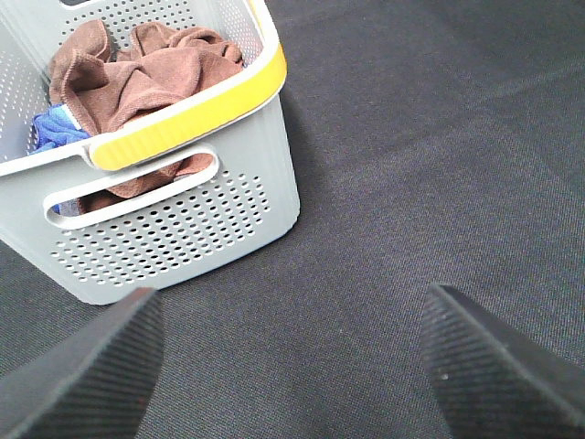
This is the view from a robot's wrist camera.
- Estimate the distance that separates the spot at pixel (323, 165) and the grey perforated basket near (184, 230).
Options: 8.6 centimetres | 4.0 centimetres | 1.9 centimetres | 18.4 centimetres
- 18.4 centimetres
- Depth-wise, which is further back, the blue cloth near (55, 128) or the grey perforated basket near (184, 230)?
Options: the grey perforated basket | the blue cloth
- the blue cloth
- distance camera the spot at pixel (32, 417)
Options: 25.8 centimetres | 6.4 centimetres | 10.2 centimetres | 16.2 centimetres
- 6.4 centimetres
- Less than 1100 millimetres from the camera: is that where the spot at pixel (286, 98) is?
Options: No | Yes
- Yes
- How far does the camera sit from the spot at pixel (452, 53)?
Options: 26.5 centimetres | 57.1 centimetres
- 57.1 centimetres
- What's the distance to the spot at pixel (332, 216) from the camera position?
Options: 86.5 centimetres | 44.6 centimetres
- 44.6 centimetres
